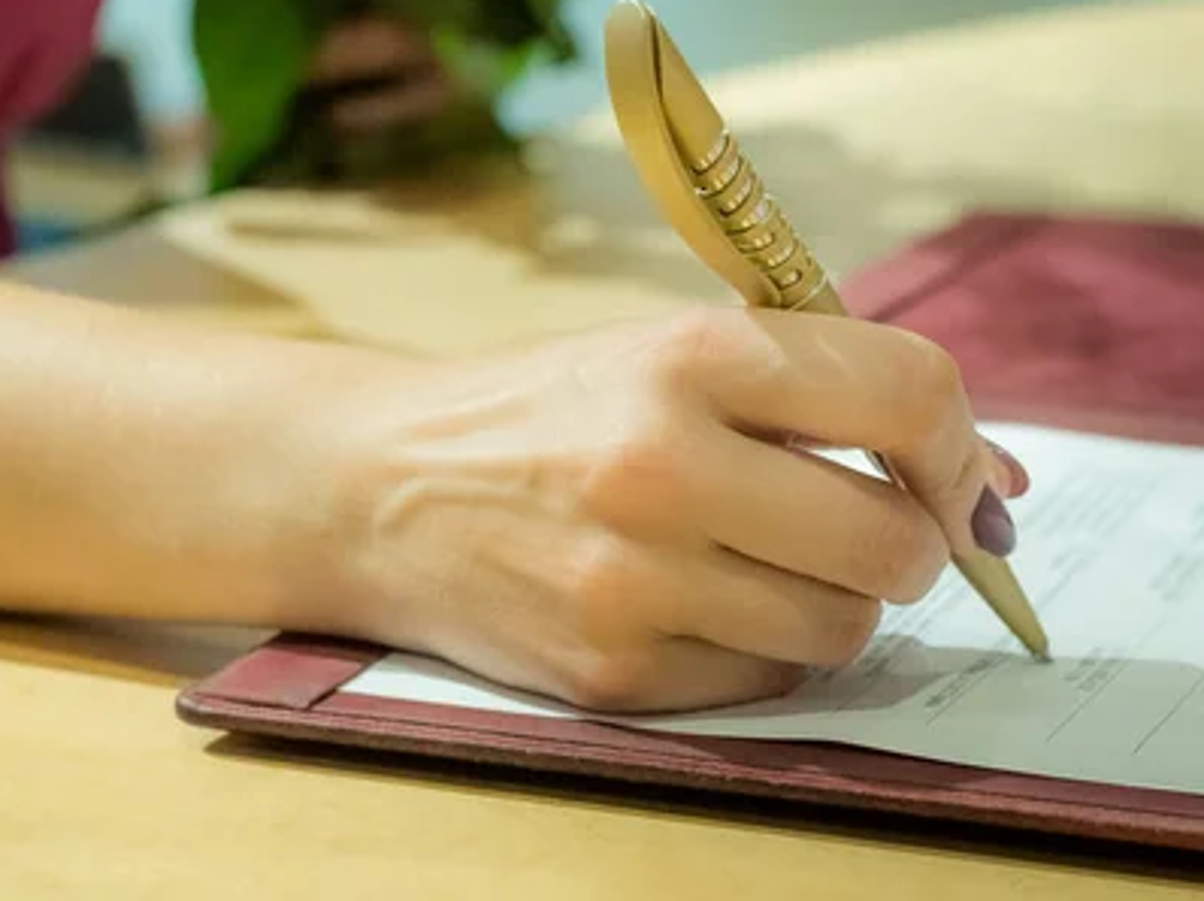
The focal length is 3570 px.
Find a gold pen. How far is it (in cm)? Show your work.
Position in the image: (739, 225)
Opposite edges: (606, 25), (1042, 654)
Size in the image = √((1042 - 606)² + (654 - 25)²) = 765 px
Real size ≈ 13.5 cm
Distance from the camera = focal length × real size / size in the image = 3570 × 13.5 / 765 = 63.0 cm
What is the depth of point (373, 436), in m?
0.699
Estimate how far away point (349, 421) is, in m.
0.705
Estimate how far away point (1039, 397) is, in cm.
83.6
